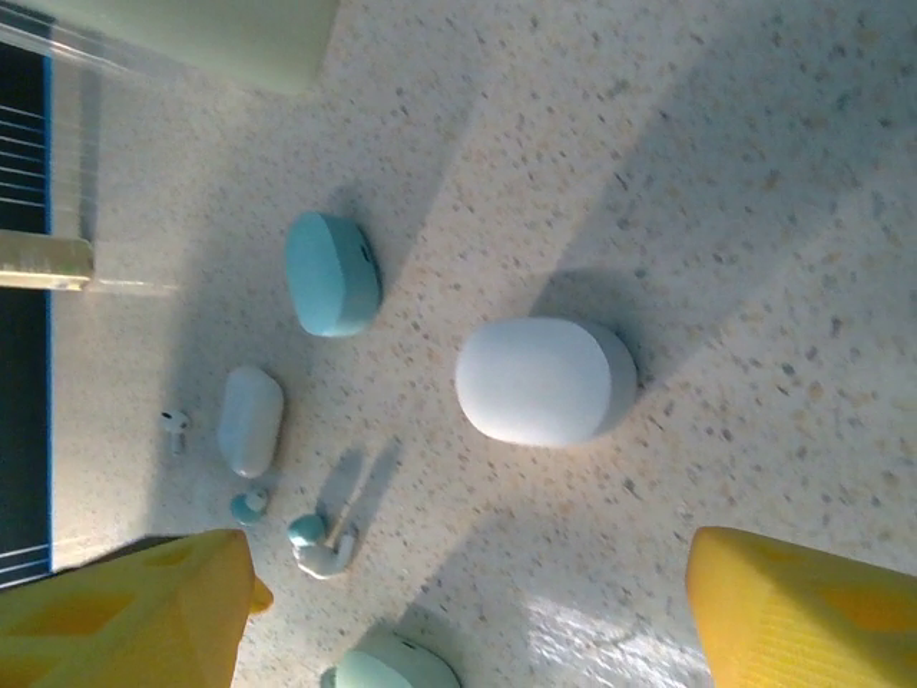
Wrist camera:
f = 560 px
From the camera's view, to catch the tiny white earbud at (175, 427) before it topples sideways into the white-and-teal earbud at (323, 548), put the support on its right or left side?

right

Of the right or left border of the picture, which does the small teal earbud at (248, 506) sit away from?

right

Is there more horizontal room between the slim white case at (251, 419) and the right edge of the photo than between it and the left edge?

yes

Does hugging the left side of the frame give more or less clearance from the slim white case at (251, 419) than hugging the right side?

less

